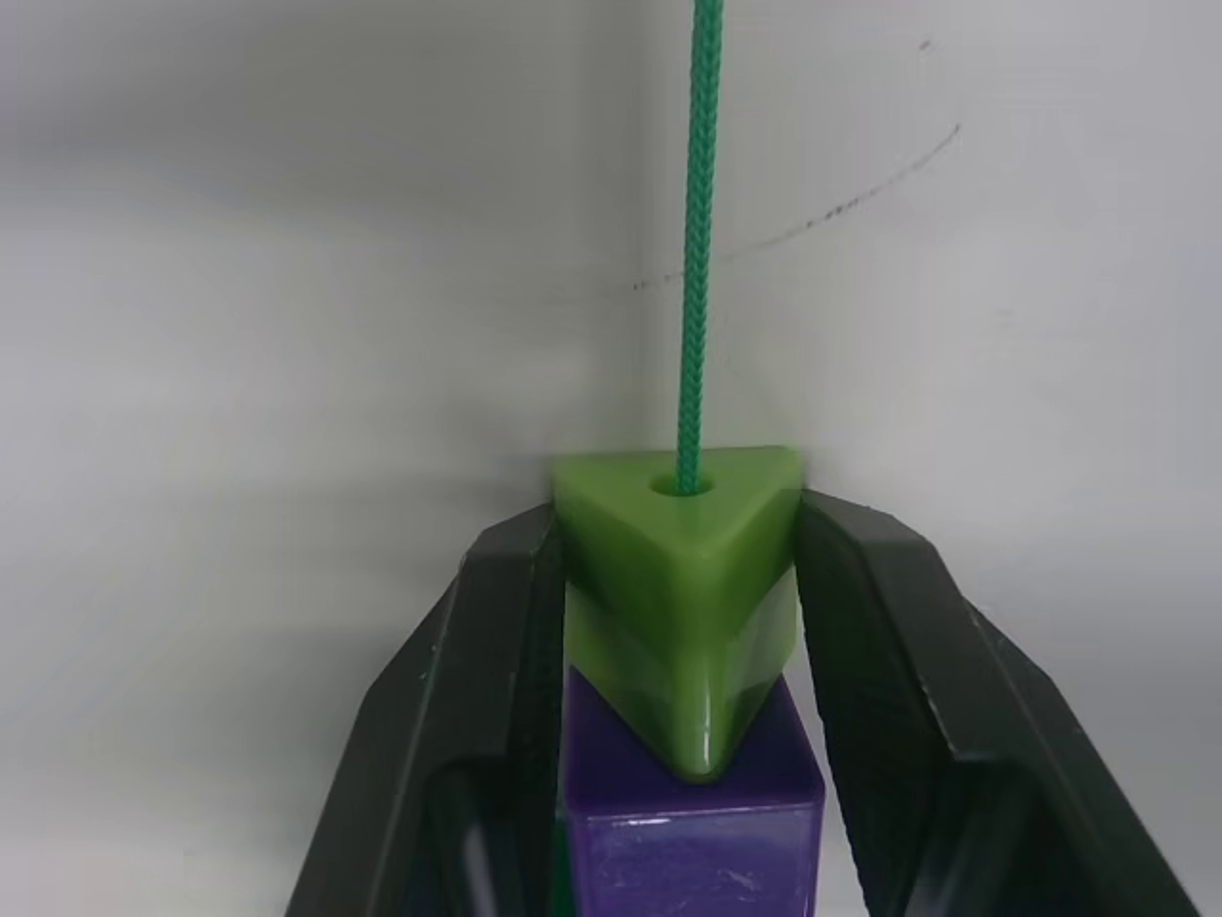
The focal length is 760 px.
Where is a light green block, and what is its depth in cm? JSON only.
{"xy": [680, 629], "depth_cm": 8.0}
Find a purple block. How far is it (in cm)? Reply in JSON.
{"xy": [659, 845], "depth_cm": 8.7}
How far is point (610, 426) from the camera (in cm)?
9.8
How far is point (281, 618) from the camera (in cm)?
11.0
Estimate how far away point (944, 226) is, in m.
0.09
